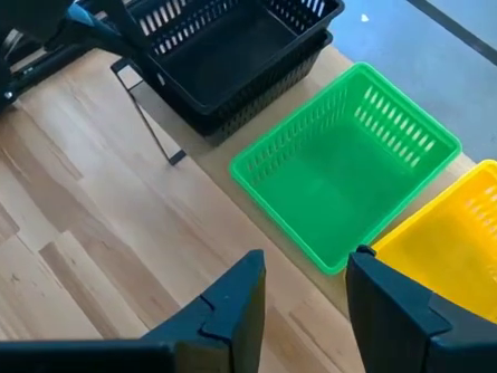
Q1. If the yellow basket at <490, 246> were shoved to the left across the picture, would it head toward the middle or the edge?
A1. the middle

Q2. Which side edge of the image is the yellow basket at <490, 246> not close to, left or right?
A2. left

